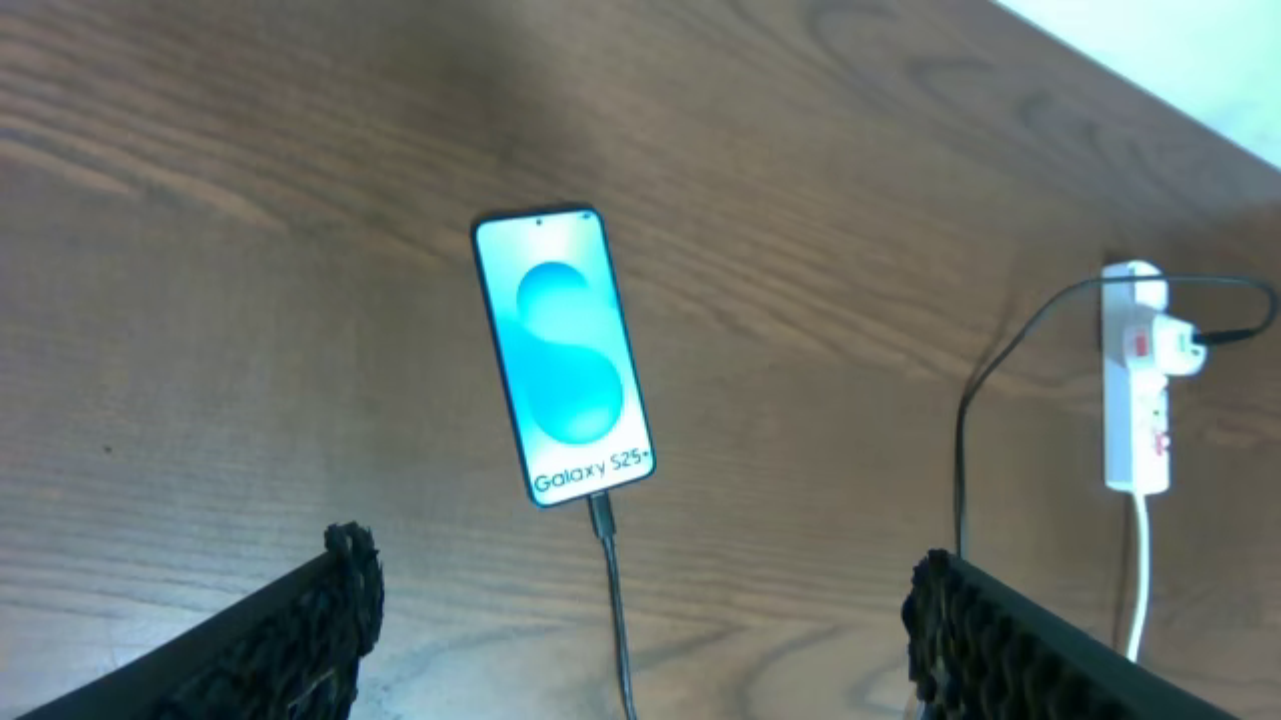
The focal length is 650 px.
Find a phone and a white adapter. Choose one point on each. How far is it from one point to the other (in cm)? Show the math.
Phone: pixel (575, 403), depth ≈ 35.6 cm
White adapter: pixel (1153, 351), depth ≈ 53.4 cm
Gap in the image plane ≈ 46.1 cm
Depth gap = 53.4 − 35.6 = 17.8 cm
Total distance = √(gap in the image plane² + depth gap²) = √(46.1² + 17.8²) = 49.4 cm
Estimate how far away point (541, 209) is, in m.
0.367
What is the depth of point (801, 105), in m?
0.460
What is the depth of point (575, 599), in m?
0.354
